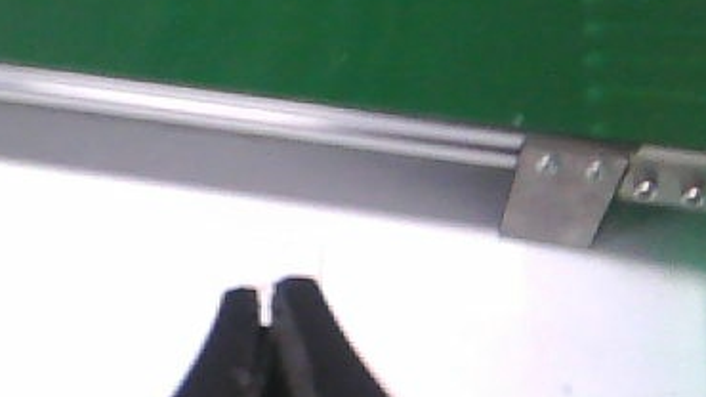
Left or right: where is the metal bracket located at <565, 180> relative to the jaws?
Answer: Right
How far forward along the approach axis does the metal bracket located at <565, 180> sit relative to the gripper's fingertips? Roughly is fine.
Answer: 8 inches
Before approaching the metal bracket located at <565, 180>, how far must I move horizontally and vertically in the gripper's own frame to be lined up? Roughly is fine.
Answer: Right: 4 inches, then down: 3 inches
